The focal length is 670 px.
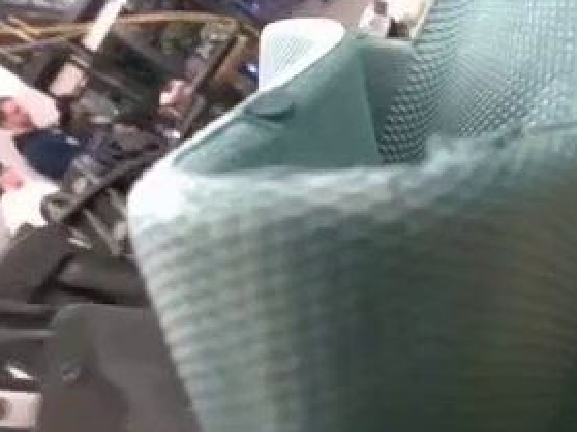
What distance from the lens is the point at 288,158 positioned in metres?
0.068

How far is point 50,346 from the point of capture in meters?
0.179

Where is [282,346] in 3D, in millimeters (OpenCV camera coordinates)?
(0, 9, 49)

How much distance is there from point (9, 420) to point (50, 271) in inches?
3.58

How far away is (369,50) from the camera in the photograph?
8.7 centimetres

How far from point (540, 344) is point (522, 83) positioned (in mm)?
27

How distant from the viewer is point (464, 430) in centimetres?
5.2

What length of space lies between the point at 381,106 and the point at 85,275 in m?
0.215

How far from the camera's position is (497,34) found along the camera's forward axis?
2.92 inches

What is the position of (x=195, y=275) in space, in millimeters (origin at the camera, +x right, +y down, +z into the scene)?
(-7, 4, 50)

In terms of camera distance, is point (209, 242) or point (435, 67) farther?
point (435, 67)

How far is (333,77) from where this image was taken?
0.257 ft

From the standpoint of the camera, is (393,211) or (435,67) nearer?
(393,211)

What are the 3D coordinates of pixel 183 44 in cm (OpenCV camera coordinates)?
(-60.6, -101.9, 408.1)

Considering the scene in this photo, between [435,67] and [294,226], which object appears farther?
[435,67]

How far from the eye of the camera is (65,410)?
17.2 cm

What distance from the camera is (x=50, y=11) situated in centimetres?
452.5

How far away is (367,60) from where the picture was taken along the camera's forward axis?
0.087 meters

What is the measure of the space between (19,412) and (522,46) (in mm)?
168
